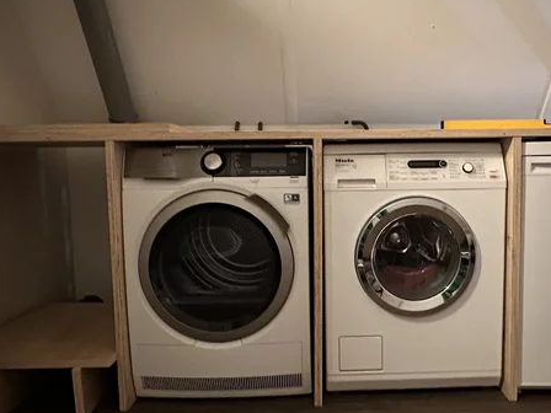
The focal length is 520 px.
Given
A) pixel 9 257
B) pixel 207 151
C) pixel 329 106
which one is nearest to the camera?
pixel 207 151

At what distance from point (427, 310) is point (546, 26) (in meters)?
1.33

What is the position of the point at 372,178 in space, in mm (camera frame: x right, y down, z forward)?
(324, -92, 1760)

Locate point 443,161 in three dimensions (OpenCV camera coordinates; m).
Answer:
(0.57, -0.15, 1.78)

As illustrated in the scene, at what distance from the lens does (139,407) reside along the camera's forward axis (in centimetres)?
176

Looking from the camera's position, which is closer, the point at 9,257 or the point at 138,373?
the point at 138,373

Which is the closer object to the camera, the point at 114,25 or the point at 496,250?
the point at 496,250

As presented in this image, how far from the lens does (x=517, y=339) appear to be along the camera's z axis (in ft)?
5.77

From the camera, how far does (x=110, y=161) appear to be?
1669 mm

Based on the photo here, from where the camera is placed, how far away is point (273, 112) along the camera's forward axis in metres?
2.53

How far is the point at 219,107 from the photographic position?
2.50 m

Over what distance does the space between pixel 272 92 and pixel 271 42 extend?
0.26 m

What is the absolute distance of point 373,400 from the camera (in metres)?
1.80

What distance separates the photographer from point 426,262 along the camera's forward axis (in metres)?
1.82

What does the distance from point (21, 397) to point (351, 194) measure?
4.47 ft

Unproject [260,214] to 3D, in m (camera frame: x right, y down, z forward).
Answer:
(-0.05, 0.03, 1.73)

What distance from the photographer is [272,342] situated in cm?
177

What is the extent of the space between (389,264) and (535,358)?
0.58 m

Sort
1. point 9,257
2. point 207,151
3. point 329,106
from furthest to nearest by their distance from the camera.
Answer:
point 329,106 > point 9,257 > point 207,151

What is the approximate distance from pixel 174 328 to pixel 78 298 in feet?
3.66

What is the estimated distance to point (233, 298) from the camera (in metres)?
1.78

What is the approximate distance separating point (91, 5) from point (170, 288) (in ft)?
3.85
